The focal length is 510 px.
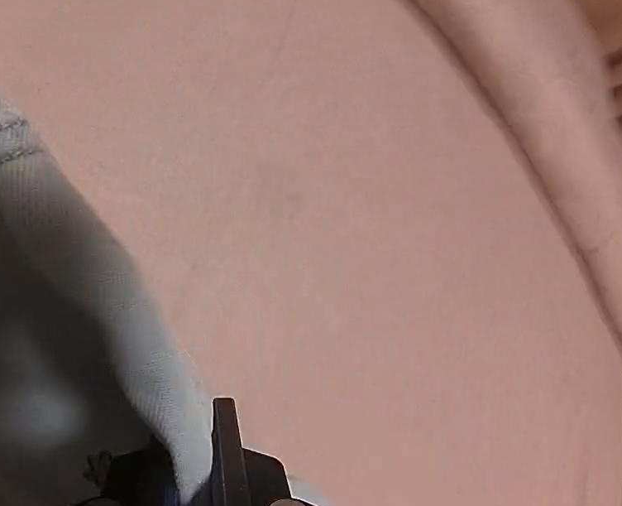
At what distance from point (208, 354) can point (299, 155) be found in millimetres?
122

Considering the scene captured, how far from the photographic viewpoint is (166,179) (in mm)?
196

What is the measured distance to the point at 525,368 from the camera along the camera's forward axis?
0.424m

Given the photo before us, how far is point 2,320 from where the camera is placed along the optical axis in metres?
0.098

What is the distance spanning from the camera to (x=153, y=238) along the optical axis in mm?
182

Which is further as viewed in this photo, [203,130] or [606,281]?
[606,281]

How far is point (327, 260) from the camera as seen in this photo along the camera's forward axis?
25.6cm

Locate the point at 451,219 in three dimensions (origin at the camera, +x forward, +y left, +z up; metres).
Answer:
(0.374, -0.106, 0.025)

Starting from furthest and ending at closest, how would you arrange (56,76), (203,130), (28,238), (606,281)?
1. (606,281)
2. (203,130)
3. (56,76)
4. (28,238)

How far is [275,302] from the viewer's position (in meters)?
0.222

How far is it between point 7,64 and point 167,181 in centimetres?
8.0

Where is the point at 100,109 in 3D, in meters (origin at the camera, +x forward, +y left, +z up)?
(0.183, 0.081, 0.057)

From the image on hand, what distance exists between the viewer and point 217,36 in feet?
0.805

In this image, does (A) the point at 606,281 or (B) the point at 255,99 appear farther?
(A) the point at 606,281

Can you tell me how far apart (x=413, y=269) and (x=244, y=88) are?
0.490ft

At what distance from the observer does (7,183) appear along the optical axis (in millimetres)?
92

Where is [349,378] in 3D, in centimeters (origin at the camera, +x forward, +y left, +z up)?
(24.5, -2.0, -6.1)

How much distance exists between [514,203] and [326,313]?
0.334 meters

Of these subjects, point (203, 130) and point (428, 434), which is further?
point (428, 434)

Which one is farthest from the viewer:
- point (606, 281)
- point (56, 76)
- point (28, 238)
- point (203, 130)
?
point (606, 281)

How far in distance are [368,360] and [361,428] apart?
0.035m

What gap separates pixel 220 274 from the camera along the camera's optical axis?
0.203 m

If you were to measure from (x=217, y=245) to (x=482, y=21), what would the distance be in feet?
1.235
